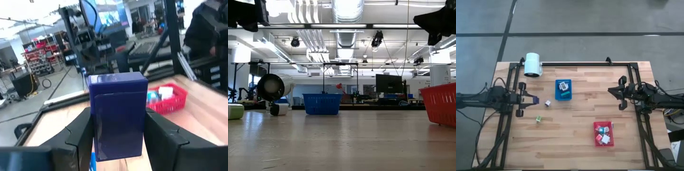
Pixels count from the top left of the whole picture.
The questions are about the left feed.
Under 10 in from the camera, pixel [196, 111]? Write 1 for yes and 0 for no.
0
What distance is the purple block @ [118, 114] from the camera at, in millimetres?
94 mm
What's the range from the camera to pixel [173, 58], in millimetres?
761 mm
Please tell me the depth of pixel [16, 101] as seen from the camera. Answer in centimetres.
387.7 cm
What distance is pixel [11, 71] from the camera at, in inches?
164.7 in
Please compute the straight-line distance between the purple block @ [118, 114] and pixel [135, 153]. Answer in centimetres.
3.5 cm
